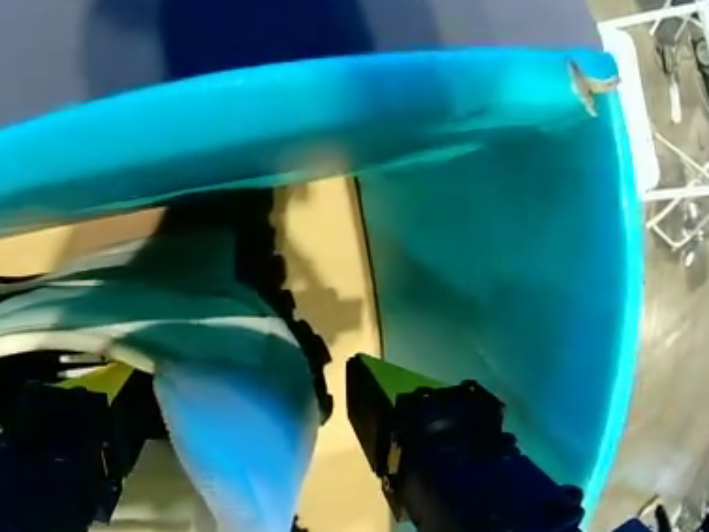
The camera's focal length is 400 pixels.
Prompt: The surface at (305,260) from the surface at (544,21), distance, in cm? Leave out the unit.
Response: 22.4

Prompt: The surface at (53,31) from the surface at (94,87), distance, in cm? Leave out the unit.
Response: 4.3

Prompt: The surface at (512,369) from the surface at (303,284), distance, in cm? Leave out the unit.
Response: 10.9

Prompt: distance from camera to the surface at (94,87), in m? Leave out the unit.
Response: 0.139

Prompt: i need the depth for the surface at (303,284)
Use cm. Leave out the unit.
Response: 18.1

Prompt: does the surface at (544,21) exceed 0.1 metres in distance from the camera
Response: yes

